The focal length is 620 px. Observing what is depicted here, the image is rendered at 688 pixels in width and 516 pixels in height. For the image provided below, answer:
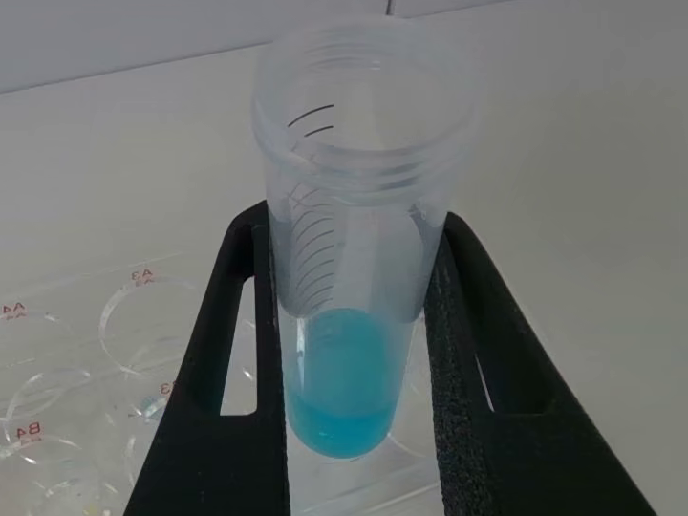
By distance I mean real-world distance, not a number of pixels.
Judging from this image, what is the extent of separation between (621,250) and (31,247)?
0.911ft

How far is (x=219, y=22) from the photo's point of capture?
336 millimetres

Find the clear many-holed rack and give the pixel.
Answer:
(8,365)

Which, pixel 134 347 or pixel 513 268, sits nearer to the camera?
pixel 134 347

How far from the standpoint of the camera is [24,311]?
0.814 feet

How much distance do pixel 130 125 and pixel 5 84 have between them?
0.233ft

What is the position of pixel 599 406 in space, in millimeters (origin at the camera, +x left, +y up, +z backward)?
(-103, -60, -260)

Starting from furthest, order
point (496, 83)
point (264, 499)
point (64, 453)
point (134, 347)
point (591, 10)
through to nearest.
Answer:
point (591, 10), point (496, 83), point (134, 347), point (64, 453), point (264, 499)

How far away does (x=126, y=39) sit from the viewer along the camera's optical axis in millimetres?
320

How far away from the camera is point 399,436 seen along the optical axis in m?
0.239

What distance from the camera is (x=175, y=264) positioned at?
0.890 feet

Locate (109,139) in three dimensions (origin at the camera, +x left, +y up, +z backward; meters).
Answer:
(0.121, 0.061, -0.308)

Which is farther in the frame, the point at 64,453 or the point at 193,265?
the point at 193,265

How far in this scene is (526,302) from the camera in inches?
11.18

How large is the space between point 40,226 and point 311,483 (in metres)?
0.167

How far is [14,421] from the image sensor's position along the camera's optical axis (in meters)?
0.222

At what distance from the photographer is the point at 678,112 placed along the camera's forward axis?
0.376 m

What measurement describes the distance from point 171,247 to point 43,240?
0.058 metres
